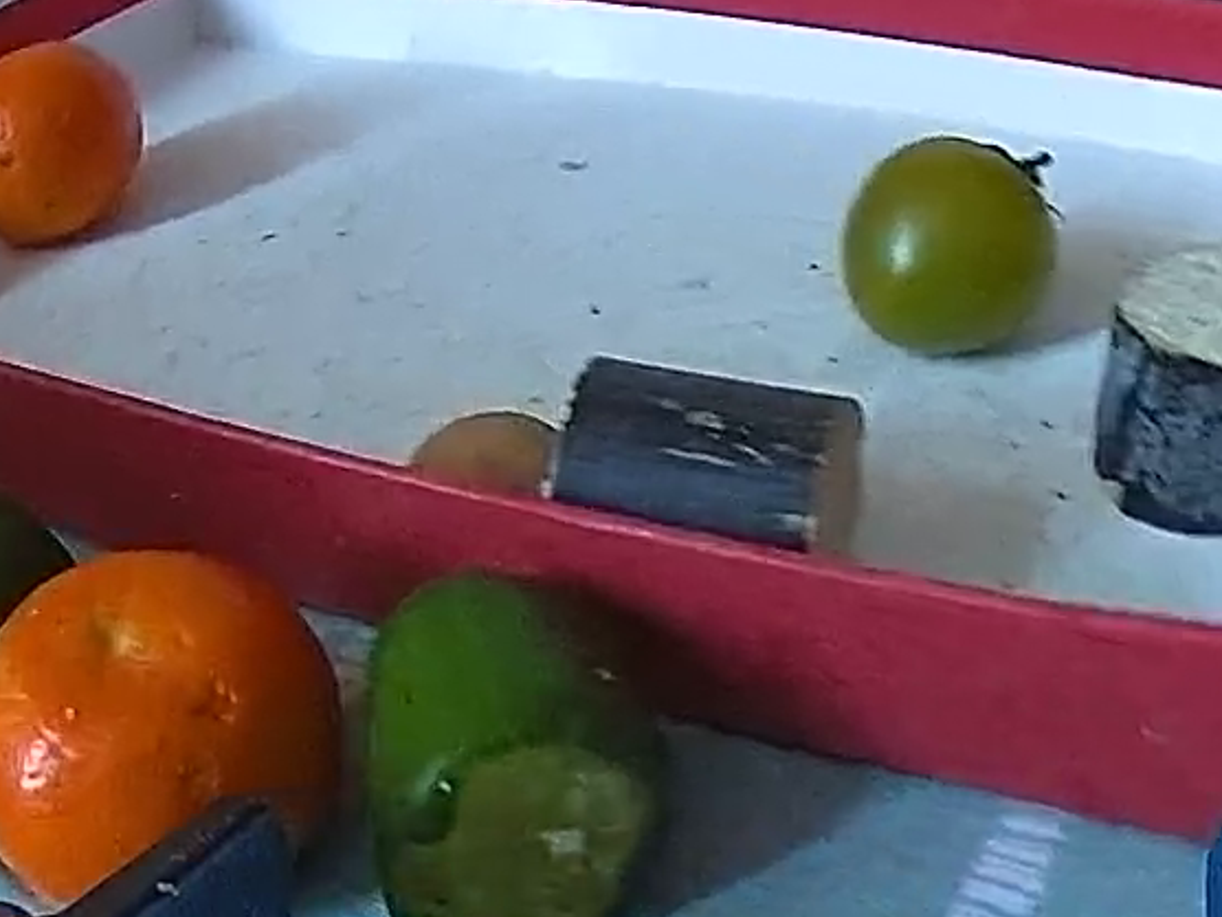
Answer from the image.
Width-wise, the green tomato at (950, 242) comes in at 34 mm.
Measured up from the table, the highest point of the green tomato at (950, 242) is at 32 mm.
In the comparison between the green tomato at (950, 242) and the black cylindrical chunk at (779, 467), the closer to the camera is the black cylindrical chunk.
